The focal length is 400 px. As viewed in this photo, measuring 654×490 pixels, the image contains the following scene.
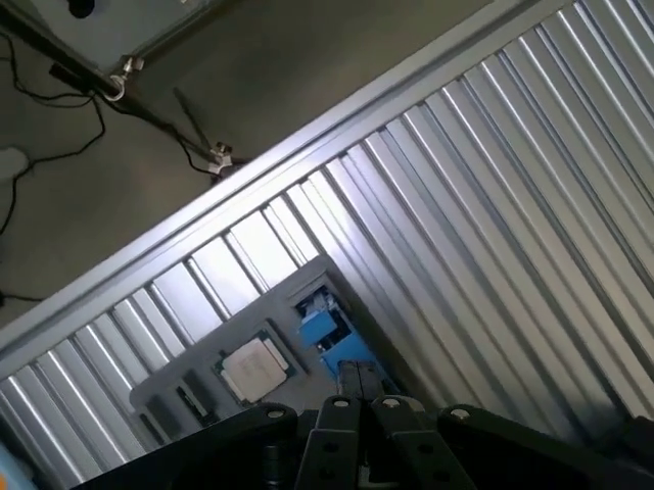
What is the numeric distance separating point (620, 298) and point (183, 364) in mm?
376

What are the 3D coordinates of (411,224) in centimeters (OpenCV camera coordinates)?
(7.2, -2.2, 34.2)

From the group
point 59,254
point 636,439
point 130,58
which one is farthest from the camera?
point 59,254

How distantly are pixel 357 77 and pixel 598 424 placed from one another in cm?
106.9

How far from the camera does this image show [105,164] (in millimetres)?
1173

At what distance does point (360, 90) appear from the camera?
1.111ft

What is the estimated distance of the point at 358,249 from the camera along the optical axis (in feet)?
1.121

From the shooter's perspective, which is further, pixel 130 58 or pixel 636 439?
pixel 130 58

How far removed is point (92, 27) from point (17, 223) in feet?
1.973

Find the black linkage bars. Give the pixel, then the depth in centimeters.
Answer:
(255,429), 9.5 centimeters

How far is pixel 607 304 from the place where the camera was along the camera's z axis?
342 mm

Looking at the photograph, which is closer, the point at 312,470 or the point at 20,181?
the point at 312,470

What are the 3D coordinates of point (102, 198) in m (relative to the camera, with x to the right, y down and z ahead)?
(-0.657, -0.150, 1.172)

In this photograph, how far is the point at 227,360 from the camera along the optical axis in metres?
0.320

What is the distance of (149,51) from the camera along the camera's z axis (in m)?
1.062

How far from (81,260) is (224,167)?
2.107 feet

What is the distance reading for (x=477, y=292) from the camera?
342 mm

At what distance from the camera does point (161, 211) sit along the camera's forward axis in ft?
3.852
